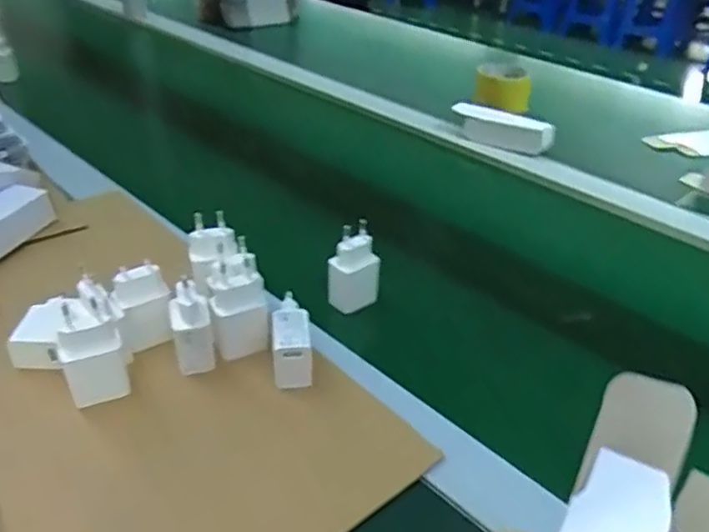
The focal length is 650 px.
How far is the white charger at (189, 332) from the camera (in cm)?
48.0
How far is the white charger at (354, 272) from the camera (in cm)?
56.5
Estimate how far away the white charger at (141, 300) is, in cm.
49.2
